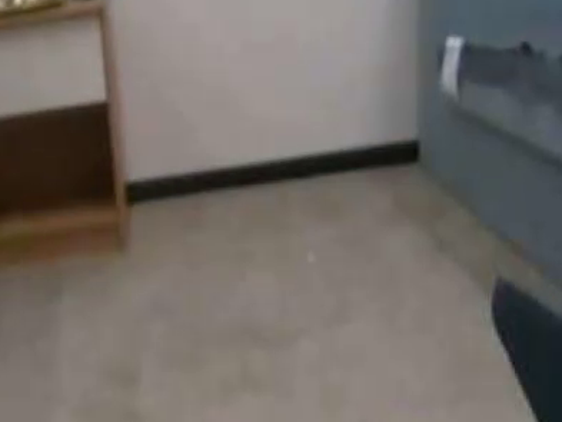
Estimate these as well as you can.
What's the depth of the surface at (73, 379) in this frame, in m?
1.152
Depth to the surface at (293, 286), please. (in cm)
144.1
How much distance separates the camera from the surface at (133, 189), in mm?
1969
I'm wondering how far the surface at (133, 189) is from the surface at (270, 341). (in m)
0.849
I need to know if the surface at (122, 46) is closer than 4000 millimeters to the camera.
Yes.
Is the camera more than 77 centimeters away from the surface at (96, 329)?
Yes.
